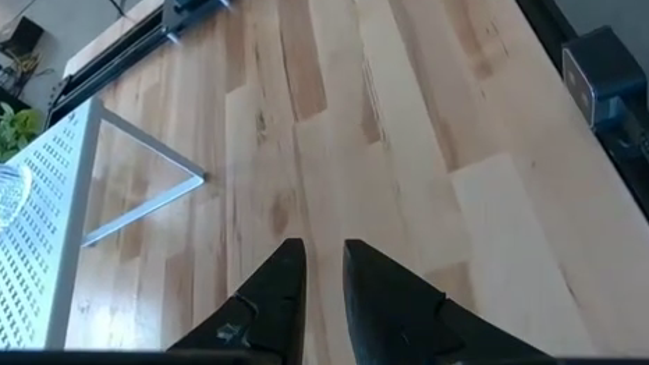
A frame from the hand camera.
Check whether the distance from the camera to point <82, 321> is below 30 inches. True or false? True.
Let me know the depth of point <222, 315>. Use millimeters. I'd say 67 millimeters.
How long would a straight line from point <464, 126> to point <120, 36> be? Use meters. Straight line: 0.694 meters.
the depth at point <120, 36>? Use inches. It's about 31.7 inches away.
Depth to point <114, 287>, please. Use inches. Point <114, 287> sits about 20.1 inches away.
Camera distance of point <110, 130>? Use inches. I'd estimate 27.1 inches.
